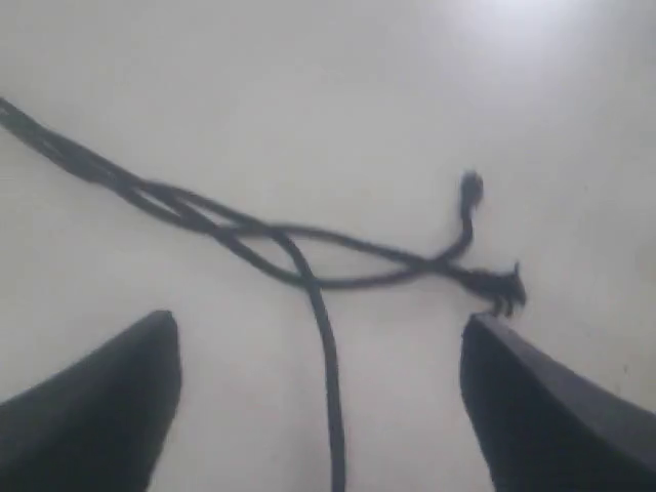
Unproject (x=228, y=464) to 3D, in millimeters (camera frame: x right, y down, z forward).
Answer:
(-48, 119, 251)

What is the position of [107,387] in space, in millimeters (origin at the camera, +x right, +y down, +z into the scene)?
(-35, 26, 80)

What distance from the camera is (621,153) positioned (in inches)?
14.88

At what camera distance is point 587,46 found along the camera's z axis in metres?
0.450

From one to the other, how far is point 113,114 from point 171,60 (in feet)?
0.235

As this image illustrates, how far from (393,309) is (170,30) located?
0.320 m

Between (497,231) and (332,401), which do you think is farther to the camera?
(497,231)

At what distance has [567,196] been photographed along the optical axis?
356mm

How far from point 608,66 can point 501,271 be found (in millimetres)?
238

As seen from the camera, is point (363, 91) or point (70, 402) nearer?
point (70, 402)

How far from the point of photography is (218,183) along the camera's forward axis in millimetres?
362

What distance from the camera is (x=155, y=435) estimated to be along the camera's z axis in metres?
0.103

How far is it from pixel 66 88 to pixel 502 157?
34.4 centimetres

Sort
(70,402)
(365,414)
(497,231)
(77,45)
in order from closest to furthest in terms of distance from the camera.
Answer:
(70,402) < (365,414) < (497,231) < (77,45)

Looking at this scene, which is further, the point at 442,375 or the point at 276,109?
the point at 276,109

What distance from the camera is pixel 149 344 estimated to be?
9.7cm

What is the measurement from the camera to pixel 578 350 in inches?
11.43

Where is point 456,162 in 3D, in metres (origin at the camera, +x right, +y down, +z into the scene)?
(0.096, -0.045, 0.373)

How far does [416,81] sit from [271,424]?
292mm

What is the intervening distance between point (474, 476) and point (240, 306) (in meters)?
0.153

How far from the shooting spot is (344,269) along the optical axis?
32.0 cm

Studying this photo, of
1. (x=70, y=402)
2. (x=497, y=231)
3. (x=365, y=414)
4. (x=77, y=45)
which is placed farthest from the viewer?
(x=77, y=45)

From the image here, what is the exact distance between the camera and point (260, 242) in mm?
336
